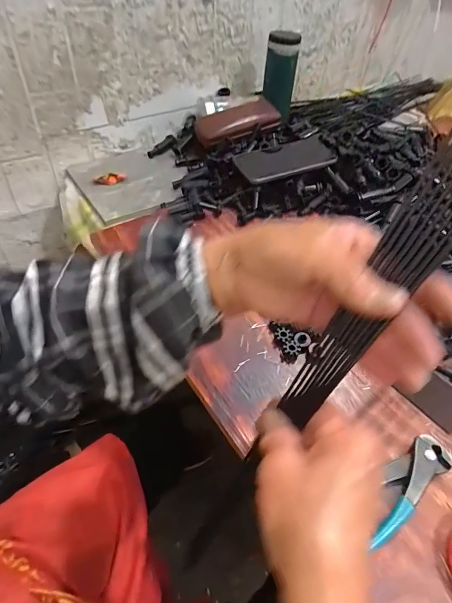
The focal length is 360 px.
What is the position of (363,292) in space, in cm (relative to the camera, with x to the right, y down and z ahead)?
(8.0, -0.5, 21.1)

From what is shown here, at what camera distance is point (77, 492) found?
46.8cm

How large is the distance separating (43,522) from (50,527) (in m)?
0.010

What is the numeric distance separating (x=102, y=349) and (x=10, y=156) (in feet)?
1.776

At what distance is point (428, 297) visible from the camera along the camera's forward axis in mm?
204

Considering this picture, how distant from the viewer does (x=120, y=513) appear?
1.590 feet

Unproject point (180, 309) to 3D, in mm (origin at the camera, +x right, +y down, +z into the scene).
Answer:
(-30, 5, 239)

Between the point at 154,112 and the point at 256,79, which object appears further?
the point at 256,79

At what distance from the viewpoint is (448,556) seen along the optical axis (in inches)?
11.16

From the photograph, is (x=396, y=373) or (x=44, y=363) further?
(x=44, y=363)

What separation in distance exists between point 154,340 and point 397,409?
0.872 feet

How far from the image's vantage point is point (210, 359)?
401 mm

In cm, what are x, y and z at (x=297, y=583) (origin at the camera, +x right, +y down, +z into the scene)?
(3.3, 13.2, 17.0)

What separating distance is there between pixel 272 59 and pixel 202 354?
2.024ft

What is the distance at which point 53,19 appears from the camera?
539mm

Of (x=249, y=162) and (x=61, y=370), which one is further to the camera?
(x=249, y=162)

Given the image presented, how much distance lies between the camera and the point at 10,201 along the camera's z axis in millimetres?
674

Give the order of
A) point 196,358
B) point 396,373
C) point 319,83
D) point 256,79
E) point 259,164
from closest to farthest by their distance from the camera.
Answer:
1. point 396,373
2. point 196,358
3. point 259,164
4. point 256,79
5. point 319,83

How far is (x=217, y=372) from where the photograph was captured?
0.390 m

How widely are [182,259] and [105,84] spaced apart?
0.556 meters

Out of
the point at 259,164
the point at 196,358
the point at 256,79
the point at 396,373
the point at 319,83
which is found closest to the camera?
the point at 396,373

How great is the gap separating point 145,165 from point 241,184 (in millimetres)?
252

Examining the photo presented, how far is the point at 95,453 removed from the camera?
537 mm
